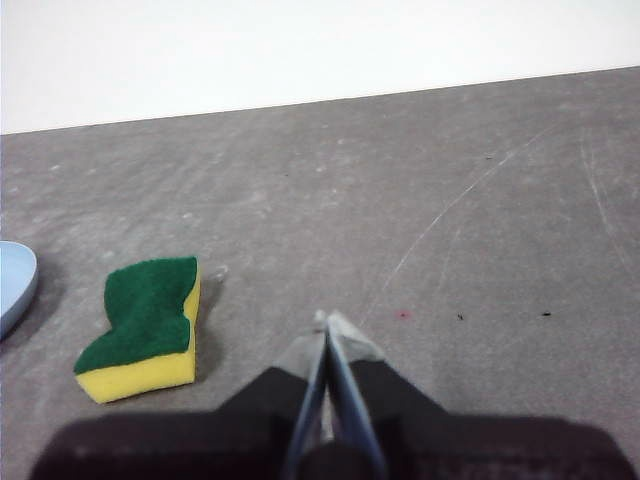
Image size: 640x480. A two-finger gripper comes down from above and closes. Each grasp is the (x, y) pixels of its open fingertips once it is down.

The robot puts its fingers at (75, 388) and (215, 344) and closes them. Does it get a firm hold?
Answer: Yes

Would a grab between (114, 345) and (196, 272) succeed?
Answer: No

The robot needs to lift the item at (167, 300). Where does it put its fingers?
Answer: [[97, 331], [215, 303]]

